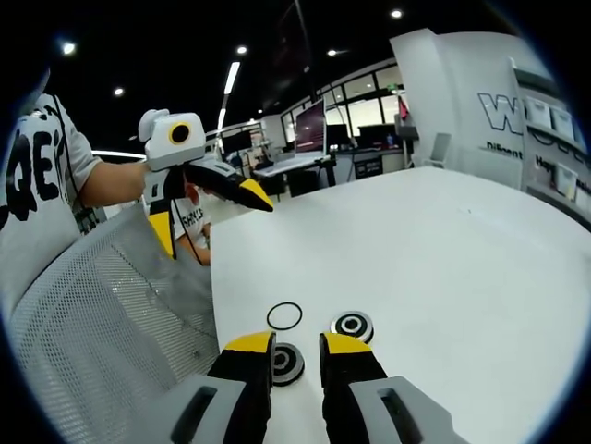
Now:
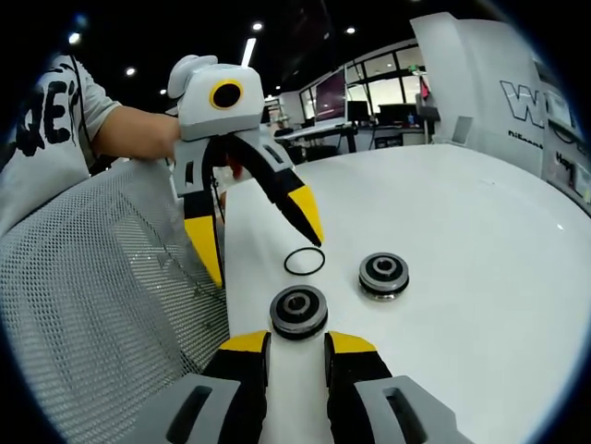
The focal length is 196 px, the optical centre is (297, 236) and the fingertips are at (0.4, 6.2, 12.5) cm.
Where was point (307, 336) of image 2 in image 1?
[288, 384]
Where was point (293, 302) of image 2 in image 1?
[275, 358]
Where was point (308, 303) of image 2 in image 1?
[288, 360]
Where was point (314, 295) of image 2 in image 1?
[292, 352]
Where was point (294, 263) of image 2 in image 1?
[275, 318]
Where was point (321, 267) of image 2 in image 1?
[299, 322]
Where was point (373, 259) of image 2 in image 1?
[342, 318]
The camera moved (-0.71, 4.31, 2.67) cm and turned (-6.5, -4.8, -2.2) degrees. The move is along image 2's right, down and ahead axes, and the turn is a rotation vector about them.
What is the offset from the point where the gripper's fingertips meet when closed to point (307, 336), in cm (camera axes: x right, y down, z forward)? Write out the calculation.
Same point in image 1: (288, 384)
Lens distortion: too large to triangulate
Depth by eye ≈ 12.4 cm
Right of the camera ≈ 0.7 cm
Down from the camera ≈ 7.0 cm
Offset = (right, down, depth) - fingertips = (0.7, 7.0, 12.4) - (0.4, 6.2, 12.5) = (0.3, 0.8, -0.1) cm
Would the fingertips close on that exact spot? yes
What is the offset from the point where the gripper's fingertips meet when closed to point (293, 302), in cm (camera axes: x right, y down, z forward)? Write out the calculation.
Same point in image 1: (275, 358)
Lens distortion: too large to triangulate
Depth by eye ≈ 13.9 cm
Right of the camera = (x - centre x) × depth / focal length = (293 - 297) × 13.9 / 196 = -0.3 cm
Down from the camera = (y - centre y) × depth / focal length = (302 - 236) × 13.9 / 196 = 4.7 cm
Offset = (right, down, depth) - fingertips = (-0.3, 4.7, 13.9) - (0.4, 6.2, 12.5) = (-0.7, -1.5, 1.4) cm
Would the fingertips close on that exact spot? maybe
